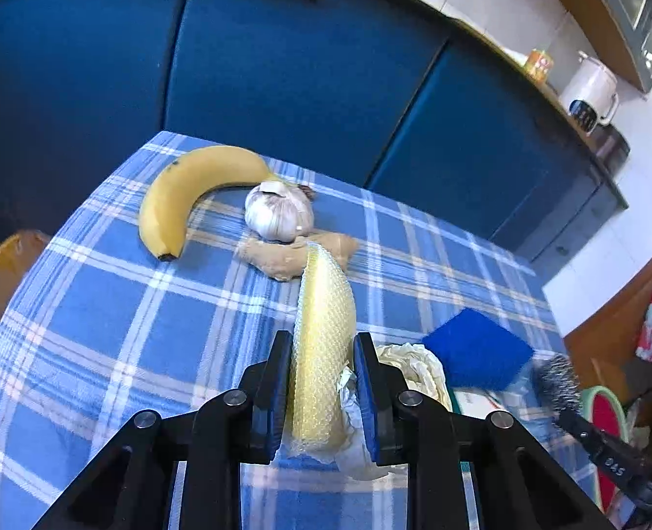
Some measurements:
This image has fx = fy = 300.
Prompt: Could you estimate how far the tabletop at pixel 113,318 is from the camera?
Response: 14.5 centimeters.

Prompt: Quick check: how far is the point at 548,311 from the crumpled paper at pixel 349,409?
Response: 38.4 centimeters.

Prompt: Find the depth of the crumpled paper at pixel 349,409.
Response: 10.0 centimeters.

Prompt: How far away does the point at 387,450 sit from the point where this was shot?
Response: 6.6 centimeters.

